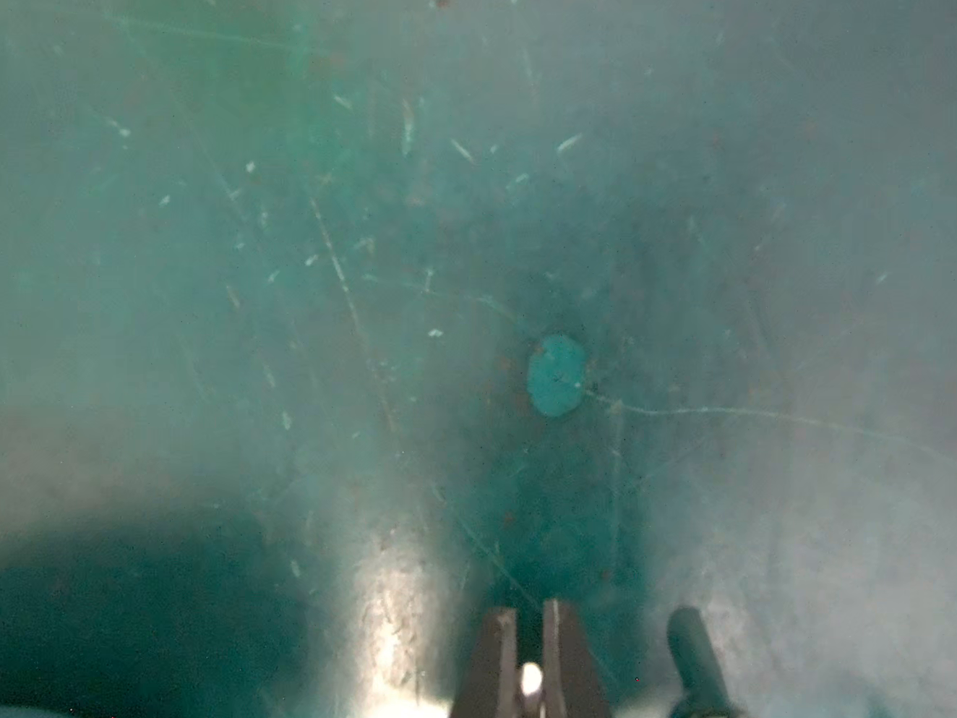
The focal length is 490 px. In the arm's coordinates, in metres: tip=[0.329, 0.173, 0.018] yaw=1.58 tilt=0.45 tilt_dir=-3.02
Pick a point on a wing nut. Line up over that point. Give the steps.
Wing nut: pixel (529, 681)
Spot straight below the gripper: (498, 629)
Gap right in the picture: about 0.006 m
Gap up in the picture: about 0.004 m
Picture right, in the arm's axes = (cos(yaw), sin(yaw)) = (cos(1.58), sin(1.58)) = (-0.009, 1.000)
Picture up, in the arm's axes = (-sin(yaw), cos(yaw)) = (-1.000, -0.009)
Move = gap right * picture right + gap up * picture up = 0.006 * (-0.009, 1.000) + 0.004 * (-1.000, -0.009) = (-0.004, 0.006) m
New position = tip + move = (0.329, 0.173) + (-0.004, 0.006) = (0.325, 0.179) m
Distance to move = sqrt((-0.004)^2 + 0.006^2) = 0.007 m
Lined up already (within 0.02 m)? 0.007 < 0.02, so yes
